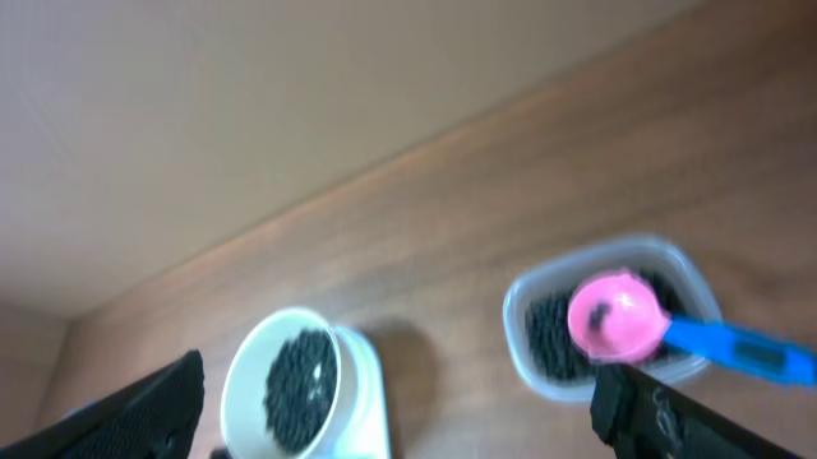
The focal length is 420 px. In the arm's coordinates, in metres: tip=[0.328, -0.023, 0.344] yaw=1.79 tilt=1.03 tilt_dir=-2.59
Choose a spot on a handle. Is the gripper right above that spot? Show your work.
Handle: at (772, 358)
Where the gripper would land: (591, 442)
Offset right in the picture ≈ 0.130 m
Offset up in the picture ≈ 0.044 m
Picture right, in the arm's axes = (cos(yaw), sin(yaw)) = (cos(1.79), sin(1.79)) = (-0.217, 0.976)
Picture up, in the arm's axes = (-sin(yaw), cos(yaw)) = (-0.976, -0.217)
Move = offset right × picture right + offset up × picture up = 0.130 × (-0.217, 0.976) + 0.044 × (-0.976, -0.217) = (-0.071, 0.117) m
New position = tip + move = (0.328, -0.023) + (-0.071, 0.117) = (0.257, 0.094) m
Length of the move = √((-0.071)² + 0.117²) = 0.137 m
Lined up (within 0.02 m)? 0.137 ≥ 0.02, so no
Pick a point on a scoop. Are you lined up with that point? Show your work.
Scoop: at (619, 324)
Where the gripper would land: (591, 442)
Offset right in the picture ≈ 0.046 m
Offset up in the picture ≈ 0.091 m
Picture right, in the arm's axes = (cos(yaw), sin(yaw)) = (cos(1.79), sin(1.79)) = (-0.217, 0.976)
Picture up, in the arm's axes = (-sin(yaw), cos(yaw)) = (-0.976, -0.217)
Move = offset right × picture right + offset up × picture up = 0.046 × (-0.217, 0.976) + 0.091 × (-0.976, -0.217) = (-0.099, 0.025) m
New position = tip + move = (0.328, -0.023) + (-0.099, 0.025) = (0.229, 0.002) m
Length of the move = √((-0.099)² + 0.025²) = 0.102 m
Lined up (within 0.02 m)? 0.102 ≥ 0.02, so no
